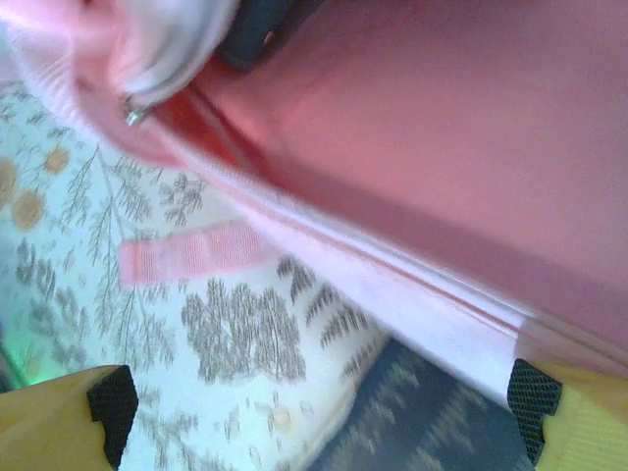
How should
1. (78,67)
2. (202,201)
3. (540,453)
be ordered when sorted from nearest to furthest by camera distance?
(540,453) → (78,67) → (202,201)

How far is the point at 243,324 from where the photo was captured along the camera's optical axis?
0.643 ft

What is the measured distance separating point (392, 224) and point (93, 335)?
185mm

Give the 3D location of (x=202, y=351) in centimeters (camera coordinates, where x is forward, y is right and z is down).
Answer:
(20.0, -6.0, 6.1)

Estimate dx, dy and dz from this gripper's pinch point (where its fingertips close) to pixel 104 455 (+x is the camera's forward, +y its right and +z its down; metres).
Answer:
(-0.011, -0.047, 0.012)

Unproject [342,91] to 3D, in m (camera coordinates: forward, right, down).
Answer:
(0.187, 0.013, -0.070)

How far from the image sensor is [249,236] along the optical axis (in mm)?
204

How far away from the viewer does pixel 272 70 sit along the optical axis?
19.5 centimetres

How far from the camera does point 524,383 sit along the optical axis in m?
0.088

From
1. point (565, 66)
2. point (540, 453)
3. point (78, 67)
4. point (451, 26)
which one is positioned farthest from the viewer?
point (451, 26)

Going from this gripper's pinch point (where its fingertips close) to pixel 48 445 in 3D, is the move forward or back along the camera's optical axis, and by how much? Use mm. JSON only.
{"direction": "back", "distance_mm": 28}

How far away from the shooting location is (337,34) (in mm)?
192

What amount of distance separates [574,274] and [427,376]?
0.068 metres

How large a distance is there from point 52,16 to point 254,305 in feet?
0.466

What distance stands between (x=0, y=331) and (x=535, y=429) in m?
0.301

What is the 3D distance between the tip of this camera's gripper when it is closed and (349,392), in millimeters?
88

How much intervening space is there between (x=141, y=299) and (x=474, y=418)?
17.9 cm

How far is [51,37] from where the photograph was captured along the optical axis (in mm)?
133

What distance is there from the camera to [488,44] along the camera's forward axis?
0.559 feet

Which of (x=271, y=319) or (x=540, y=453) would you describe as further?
(x=271, y=319)

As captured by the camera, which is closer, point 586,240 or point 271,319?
point 586,240

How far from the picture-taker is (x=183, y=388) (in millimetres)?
199

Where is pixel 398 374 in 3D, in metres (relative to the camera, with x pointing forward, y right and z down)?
(0.159, 0.034, 0.058)

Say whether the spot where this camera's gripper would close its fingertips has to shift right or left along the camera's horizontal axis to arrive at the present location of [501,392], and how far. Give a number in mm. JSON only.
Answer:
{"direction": "right", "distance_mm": 60}

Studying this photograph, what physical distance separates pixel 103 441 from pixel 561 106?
0.620ft

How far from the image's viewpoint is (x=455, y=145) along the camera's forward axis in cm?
16.4

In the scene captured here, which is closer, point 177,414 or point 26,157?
point 177,414
